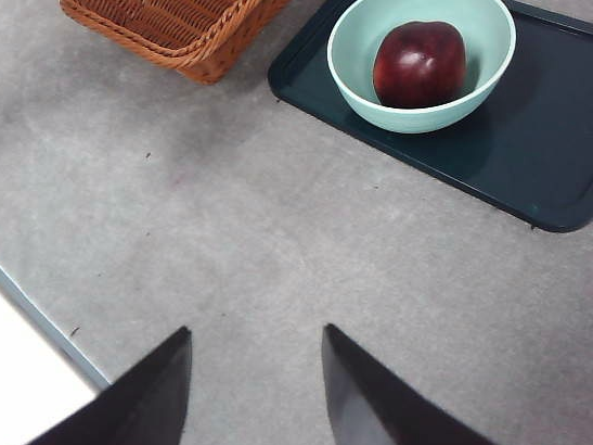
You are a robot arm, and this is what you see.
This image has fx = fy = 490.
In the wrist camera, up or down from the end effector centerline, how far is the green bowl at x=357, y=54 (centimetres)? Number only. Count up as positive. +5.7
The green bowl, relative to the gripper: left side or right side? right
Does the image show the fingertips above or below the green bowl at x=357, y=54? below
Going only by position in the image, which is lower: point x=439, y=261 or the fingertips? the fingertips
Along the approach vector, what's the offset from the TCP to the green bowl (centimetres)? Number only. 28.8
